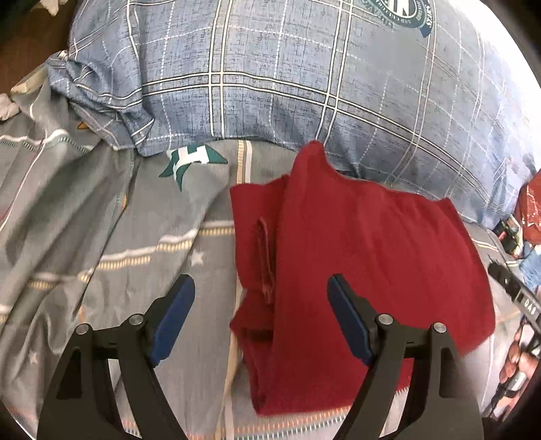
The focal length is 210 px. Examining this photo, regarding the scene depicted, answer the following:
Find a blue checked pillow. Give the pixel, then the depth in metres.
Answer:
[270, 74], 0.208 metres

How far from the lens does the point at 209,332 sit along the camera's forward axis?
0.480ft

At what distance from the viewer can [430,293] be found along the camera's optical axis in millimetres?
157

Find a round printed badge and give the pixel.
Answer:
(395, 10)

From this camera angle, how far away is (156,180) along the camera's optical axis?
0.803ft

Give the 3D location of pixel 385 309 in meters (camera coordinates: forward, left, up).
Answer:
(0.145, -0.108, -0.077)

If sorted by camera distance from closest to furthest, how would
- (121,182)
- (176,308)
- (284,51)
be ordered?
(176,308) < (284,51) < (121,182)

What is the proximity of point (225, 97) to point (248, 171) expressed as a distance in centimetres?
10.0

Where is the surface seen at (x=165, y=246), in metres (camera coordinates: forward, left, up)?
(0.174, 0.087, -0.023)

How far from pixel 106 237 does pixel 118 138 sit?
0.436ft

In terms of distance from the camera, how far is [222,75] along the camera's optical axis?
0.206 m

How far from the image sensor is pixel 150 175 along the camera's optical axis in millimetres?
249

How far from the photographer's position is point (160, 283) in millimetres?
152

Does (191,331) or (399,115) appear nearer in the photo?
(191,331)

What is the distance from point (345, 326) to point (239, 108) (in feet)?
0.816

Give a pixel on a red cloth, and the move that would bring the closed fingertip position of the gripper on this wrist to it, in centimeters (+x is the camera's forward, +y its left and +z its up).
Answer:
(355, 257), offset (3.8, -8.3, 0.3)

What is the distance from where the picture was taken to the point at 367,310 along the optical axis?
7.7 cm

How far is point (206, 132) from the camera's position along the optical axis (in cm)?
25.4

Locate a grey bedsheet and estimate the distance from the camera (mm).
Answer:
[142,244], 187 mm

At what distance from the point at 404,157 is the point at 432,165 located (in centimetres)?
7.4

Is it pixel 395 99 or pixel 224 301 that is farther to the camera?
pixel 395 99
